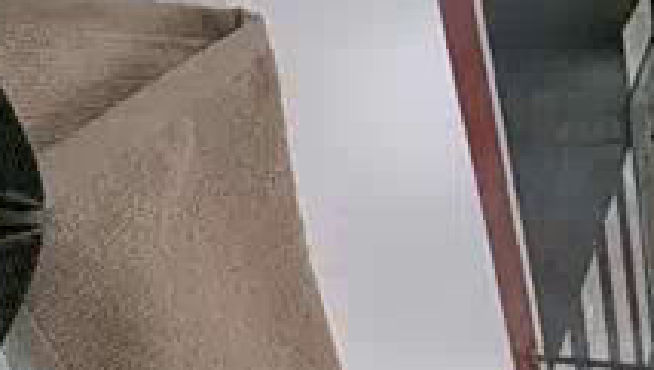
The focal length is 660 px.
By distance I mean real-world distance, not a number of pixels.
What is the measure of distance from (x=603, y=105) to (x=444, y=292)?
540.7cm

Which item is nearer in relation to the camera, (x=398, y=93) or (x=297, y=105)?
(x=297, y=105)

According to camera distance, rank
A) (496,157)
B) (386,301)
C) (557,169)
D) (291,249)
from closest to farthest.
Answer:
1. (291,249)
2. (386,301)
3. (496,157)
4. (557,169)

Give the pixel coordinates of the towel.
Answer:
[197, 267]

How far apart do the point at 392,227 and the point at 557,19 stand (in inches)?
169.77

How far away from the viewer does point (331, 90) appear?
397mm

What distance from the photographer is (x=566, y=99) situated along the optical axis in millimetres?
4463

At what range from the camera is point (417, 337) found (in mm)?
473

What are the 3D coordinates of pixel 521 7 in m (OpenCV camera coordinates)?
(1.029, -0.947, 3.711)

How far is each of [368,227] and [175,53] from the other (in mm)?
182

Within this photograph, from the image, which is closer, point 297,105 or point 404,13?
point 297,105

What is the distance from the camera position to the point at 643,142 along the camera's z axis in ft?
21.743

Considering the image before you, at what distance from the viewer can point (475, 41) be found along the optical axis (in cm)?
307.8

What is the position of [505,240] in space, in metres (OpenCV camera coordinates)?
(0.862, 0.273, 3.316)

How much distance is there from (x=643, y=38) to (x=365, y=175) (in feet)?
25.991

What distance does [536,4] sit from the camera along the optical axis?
3.945m

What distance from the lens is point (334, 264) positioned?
0.392 m

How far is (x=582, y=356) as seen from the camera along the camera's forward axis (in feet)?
14.962
